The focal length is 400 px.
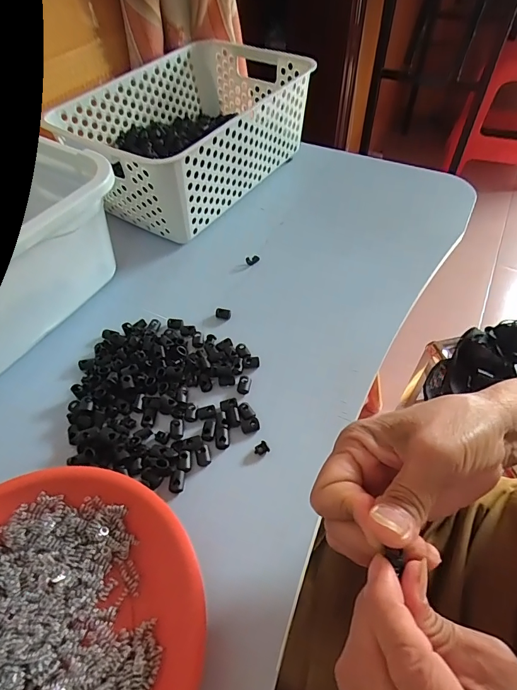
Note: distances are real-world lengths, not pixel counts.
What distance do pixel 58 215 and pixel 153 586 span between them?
0.951 ft

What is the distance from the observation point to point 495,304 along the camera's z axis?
1.288 meters

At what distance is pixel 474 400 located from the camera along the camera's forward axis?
8.86 inches

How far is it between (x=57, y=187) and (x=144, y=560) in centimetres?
37.6

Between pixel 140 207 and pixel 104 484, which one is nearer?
pixel 104 484

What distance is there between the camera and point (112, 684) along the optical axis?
8.48 inches

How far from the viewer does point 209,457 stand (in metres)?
0.310

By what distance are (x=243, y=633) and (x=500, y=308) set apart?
4.387 feet

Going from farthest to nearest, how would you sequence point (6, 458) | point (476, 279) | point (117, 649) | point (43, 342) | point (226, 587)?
point (476, 279)
point (43, 342)
point (6, 458)
point (226, 587)
point (117, 649)

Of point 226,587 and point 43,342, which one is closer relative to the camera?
point 226,587

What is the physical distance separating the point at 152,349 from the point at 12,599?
20.1cm

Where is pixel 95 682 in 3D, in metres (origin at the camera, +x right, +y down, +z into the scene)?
(-0.088, 0.182, 0.216)

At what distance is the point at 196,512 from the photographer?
0.290 m

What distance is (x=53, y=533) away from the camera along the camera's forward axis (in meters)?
0.266

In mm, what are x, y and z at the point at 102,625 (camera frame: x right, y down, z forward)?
(-92, 166, 237)

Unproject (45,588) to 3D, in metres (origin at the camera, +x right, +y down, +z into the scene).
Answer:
(-0.131, 0.150, 0.246)

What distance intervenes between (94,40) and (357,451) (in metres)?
0.583

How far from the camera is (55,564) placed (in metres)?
0.255

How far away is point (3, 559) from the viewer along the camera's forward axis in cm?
25.5

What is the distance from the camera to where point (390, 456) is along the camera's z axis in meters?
0.220

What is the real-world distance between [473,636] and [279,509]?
14.5 centimetres

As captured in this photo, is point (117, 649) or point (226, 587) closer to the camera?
point (117, 649)

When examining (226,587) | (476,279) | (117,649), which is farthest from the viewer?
(476,279)
